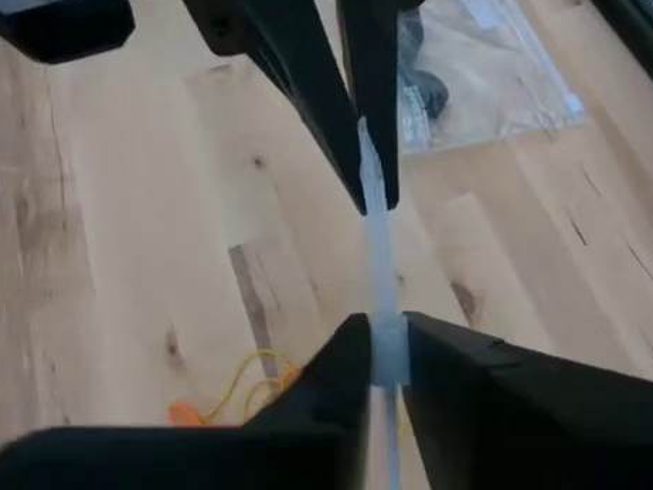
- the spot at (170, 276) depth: 0.304 m.
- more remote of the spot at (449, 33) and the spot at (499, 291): The spot at (449, 33).
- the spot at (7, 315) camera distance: 0.296 m.
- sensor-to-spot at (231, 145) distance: 0.343 m.
